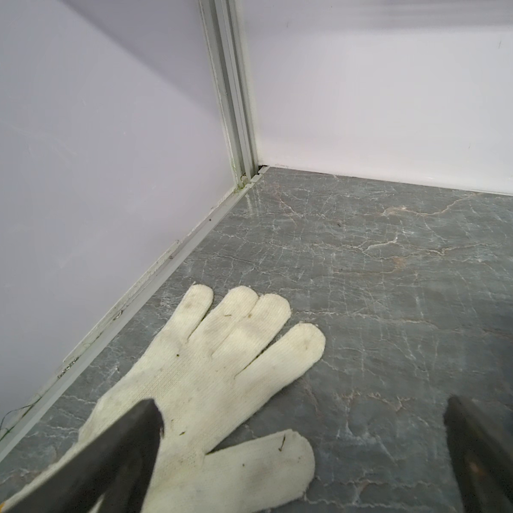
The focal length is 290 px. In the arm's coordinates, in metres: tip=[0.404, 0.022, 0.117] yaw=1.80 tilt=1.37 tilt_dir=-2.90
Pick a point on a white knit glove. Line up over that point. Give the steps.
White knit glove: pixel (204, 378)
Where the gripper would land: (304, 510)
Error right in the picture ≈ -0.071 m
Error up in the picture ≈ 0.071 m
Picture right, in the arm's axes = (cos(yaw), sin(yaw)) = (cos(1.80), sin(1.80)) = (-0.227, 0.974)
Picture up, in the arm's axes = (-sin(yaw), cos(yaw)) = (-0.974, -0.227)
Move = error right × picture right + error up × picture up = -0.071 × (-0.227, 0.974) + 0.071 × (-0.974, -0.227) = (-0.053, -0.085) m
Goal = tip + move = (0.404, 0.022) + (-0.053, -0.085) = (0.351, -0.063) m
Length of the move = √((-0.053)² + (-0.085)²) = 0.100 m
Already lined up (within 0.02 m)? 0.100 ≥ 0.02, so no
